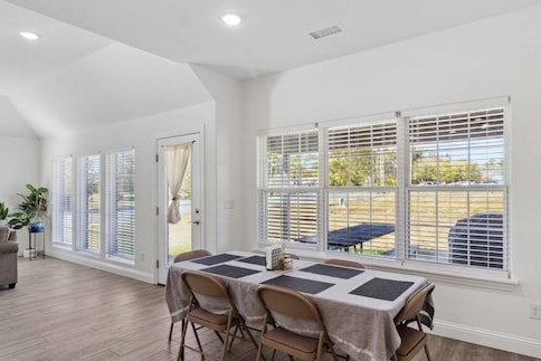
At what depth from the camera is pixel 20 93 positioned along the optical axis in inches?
251

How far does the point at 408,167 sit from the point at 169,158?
338cm

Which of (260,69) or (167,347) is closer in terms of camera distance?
(167,347)

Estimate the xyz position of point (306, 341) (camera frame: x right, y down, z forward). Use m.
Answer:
(0.23, 1.02, 2.07)

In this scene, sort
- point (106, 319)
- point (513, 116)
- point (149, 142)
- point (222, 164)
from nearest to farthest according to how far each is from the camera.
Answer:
point (513, 116), point (106, 319), point (222, 164), point (149, 142)

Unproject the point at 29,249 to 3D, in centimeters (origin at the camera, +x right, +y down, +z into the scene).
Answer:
(-513, 149, 733)

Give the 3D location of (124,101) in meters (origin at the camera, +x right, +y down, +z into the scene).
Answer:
(-2.21, -1.20, 5.27)

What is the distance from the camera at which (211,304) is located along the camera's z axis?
259 cm

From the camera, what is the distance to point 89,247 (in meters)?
6.53

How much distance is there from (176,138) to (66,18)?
2.16 meters

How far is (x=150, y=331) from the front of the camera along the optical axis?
3417mm

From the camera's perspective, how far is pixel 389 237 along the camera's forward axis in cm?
349

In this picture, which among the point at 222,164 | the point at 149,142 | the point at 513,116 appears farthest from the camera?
the point at 149,142

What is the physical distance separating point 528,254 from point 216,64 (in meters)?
3.77

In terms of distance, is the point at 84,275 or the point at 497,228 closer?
the point at 497,228

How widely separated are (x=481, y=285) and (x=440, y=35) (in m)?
2.37

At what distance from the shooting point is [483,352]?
9.15 feet

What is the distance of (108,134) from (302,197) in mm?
3906

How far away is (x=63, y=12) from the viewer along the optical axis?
2.88 meters

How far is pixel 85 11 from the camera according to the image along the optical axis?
2868 mm

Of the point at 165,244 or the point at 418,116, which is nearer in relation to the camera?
the point at 418,116

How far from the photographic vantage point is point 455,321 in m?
3.06

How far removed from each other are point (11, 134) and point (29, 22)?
16.2ft
